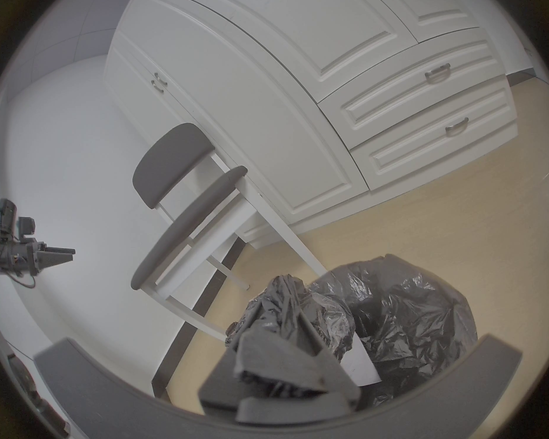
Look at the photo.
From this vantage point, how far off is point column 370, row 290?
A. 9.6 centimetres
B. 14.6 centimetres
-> B. 14.6 centimetres
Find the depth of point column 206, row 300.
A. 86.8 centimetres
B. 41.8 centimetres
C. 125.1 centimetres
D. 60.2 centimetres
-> A. 86.8 centimetres
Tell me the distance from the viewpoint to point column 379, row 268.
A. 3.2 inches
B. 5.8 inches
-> B. 5.8 inches
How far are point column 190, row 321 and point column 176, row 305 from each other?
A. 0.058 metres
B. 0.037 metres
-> A. 0.058 metres
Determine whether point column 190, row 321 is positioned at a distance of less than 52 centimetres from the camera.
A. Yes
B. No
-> A. Yes
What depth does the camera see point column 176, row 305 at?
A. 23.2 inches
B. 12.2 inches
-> B. 12.2 inches
